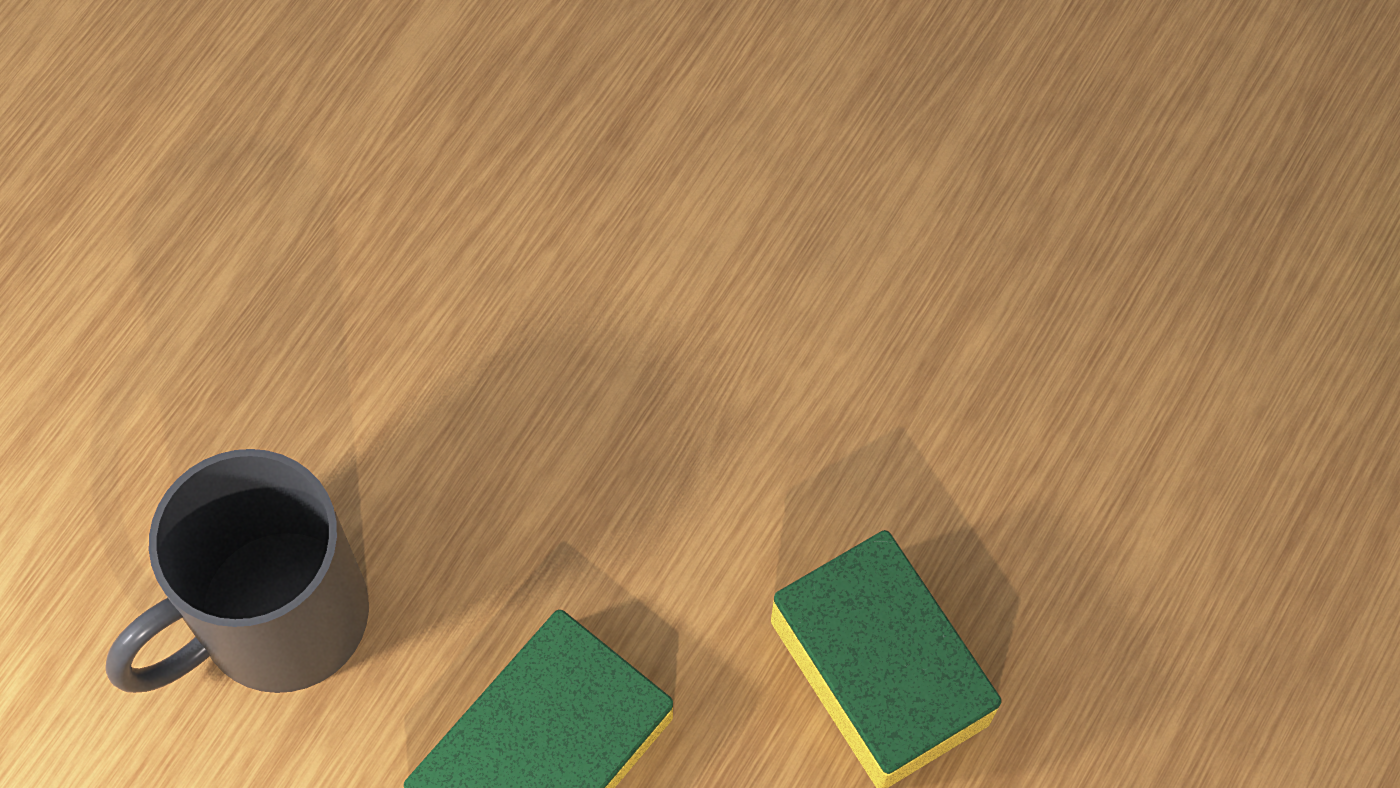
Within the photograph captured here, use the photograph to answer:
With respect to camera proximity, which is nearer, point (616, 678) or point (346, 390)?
point (616, 678)

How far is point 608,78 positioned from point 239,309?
0.203 meters

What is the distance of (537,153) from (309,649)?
26.8 centimetres

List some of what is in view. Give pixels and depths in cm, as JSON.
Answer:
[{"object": "sponge", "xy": [884, 659], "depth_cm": 90.2}]

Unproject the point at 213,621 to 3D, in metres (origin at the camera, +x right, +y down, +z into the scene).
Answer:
(-0.185, 0.086, 0.843)

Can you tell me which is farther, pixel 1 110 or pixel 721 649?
pixel 1 110

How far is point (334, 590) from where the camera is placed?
2.861ft

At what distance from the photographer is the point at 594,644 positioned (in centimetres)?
91.5

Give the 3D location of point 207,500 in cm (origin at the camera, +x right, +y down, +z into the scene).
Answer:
(-19.8, 4.3, 89.3)

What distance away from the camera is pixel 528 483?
96.9cm

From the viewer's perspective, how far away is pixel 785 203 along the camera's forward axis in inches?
40.27

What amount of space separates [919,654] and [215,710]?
294mm

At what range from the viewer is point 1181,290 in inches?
39.68

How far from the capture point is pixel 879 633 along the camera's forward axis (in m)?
0.906

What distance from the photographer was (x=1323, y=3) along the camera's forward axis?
1.067 metres

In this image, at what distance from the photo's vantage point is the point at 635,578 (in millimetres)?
953

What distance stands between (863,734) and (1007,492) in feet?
0.461
